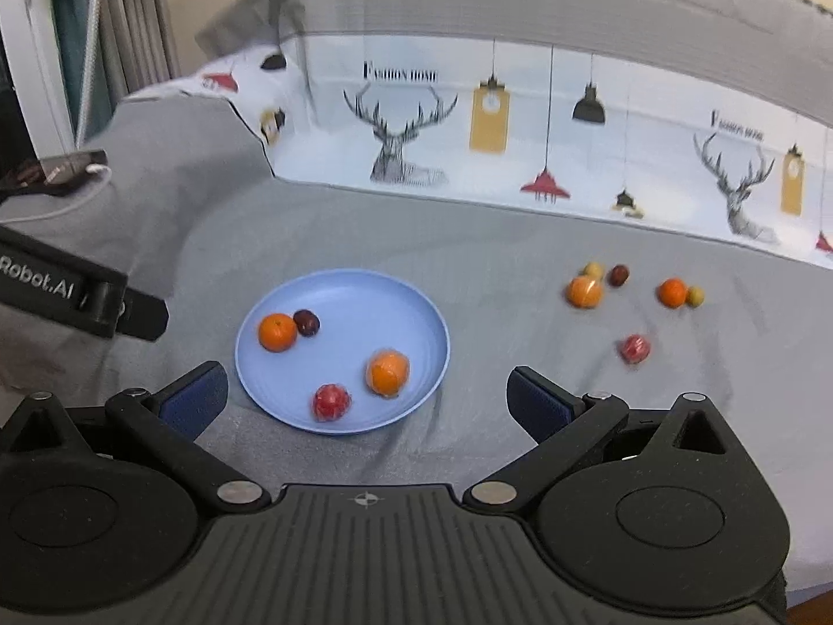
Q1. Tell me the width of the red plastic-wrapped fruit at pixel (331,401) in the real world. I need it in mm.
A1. 33mm

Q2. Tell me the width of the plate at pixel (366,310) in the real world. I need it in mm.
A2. 198mm

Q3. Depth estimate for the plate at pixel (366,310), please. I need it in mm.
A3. 449mm

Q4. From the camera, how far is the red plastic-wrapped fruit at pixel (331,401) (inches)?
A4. 13.5in

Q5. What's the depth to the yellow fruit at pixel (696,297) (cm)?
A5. 41.6cm

